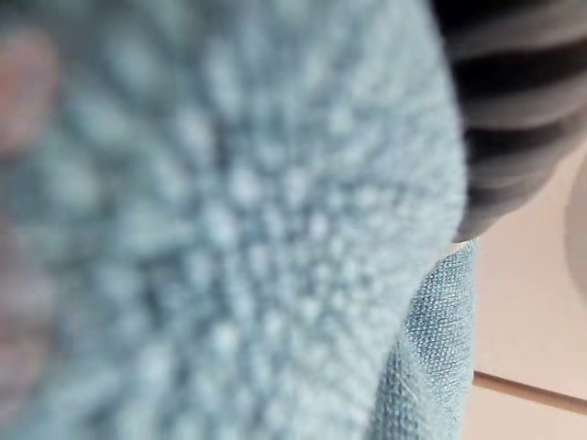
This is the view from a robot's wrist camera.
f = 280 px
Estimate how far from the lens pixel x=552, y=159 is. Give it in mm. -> Approximately 69 mm.
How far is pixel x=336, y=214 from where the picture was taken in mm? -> It's about 63 mm away.
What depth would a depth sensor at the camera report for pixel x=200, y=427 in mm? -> Around 49 mm.
